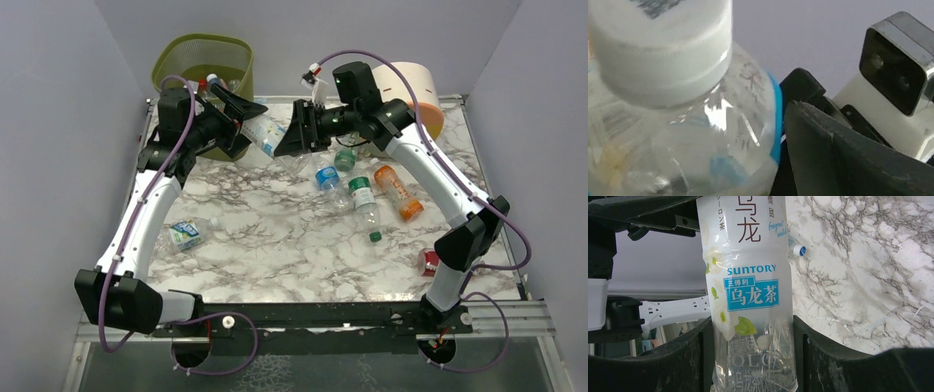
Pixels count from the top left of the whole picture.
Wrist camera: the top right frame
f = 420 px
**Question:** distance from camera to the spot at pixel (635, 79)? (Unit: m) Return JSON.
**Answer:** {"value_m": 0.083}

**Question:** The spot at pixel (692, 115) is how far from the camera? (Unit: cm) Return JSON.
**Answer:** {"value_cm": 9.7}

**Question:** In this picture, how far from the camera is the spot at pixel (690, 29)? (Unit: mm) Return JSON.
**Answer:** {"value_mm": 79}

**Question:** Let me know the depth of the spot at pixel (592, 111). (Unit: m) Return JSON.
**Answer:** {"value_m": 0.098}

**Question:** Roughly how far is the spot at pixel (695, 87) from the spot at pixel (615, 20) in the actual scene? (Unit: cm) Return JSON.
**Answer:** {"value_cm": 2.3}

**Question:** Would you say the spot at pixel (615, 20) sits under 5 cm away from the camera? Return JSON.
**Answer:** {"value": false}

